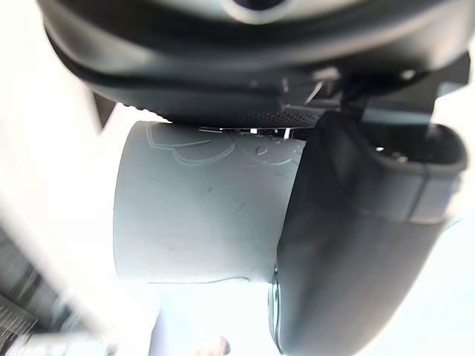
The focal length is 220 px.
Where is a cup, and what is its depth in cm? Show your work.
Location: (201, 215)
Endpoints: (195, 281), (214, 134)
Apparent size = √((214 - 195)² + (281 - 134)²) = 148 px
True size ≈ 5.4 cm
Depth = focal length · true size / apparent size = 220 · 5.4 / 148 = 8.0 cm
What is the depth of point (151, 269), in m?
0.076
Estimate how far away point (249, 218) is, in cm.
7.6
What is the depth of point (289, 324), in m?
0.072
